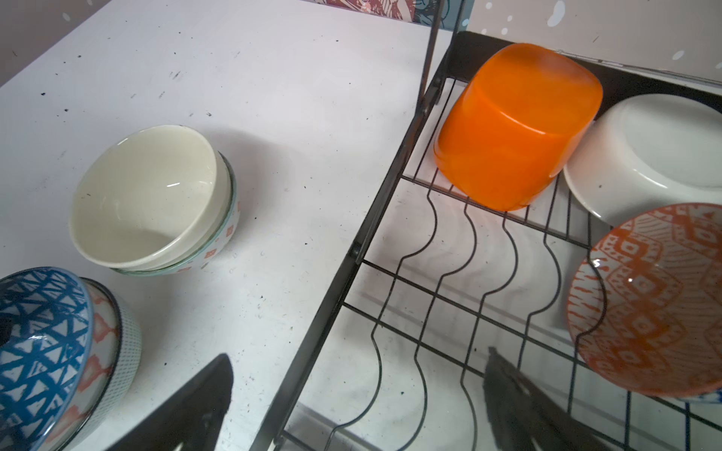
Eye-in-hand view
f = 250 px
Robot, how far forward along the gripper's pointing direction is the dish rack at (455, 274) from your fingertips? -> Close to 123 mm.
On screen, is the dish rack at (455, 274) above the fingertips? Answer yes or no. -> Yes.
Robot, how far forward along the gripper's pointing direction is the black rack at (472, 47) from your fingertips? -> Close to 275 mm.
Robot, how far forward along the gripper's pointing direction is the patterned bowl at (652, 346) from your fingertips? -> Close to 60 mm.
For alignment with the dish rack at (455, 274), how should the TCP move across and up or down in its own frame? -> Move the gripper 89 mm right and 56 mm down.
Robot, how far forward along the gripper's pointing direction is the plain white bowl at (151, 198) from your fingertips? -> Close to 164 mm.
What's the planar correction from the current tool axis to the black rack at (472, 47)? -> Go 131 mm right and 123 mm up.
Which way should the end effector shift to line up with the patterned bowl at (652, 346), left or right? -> Right, I think.
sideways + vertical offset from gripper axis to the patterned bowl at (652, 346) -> It's 211 mm right and 69 mm down.
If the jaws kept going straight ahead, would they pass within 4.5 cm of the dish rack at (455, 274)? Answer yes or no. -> no
